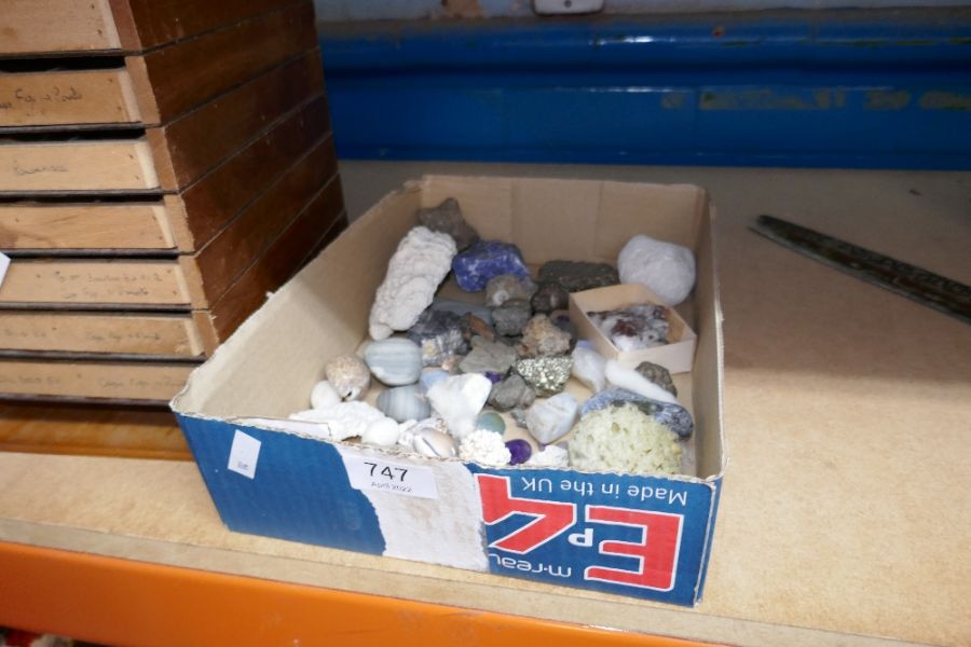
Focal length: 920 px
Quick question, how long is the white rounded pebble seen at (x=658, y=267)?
6.7 cm
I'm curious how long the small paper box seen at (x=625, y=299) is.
10.5 cm
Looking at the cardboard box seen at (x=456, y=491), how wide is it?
32.0 cm
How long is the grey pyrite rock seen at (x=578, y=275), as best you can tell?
6.9 cm
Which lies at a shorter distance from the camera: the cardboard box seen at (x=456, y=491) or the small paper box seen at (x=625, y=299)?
the cardboard box
